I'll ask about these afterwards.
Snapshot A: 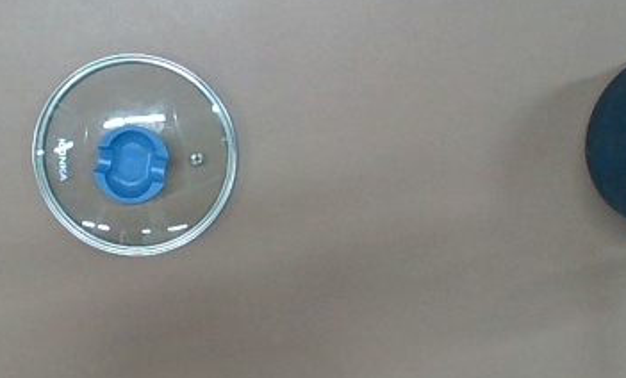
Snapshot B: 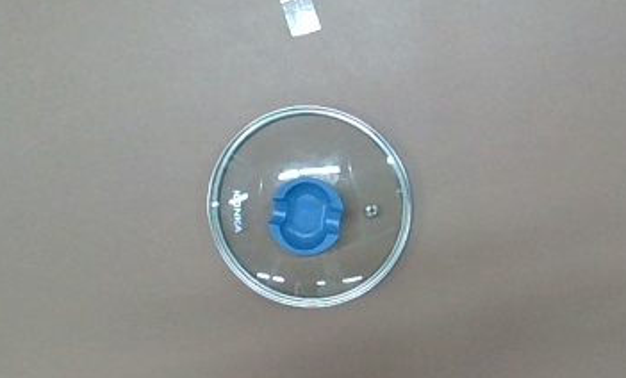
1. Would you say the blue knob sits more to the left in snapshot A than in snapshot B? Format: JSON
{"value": "yes"}
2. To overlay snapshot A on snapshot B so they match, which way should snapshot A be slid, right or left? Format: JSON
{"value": "right"}
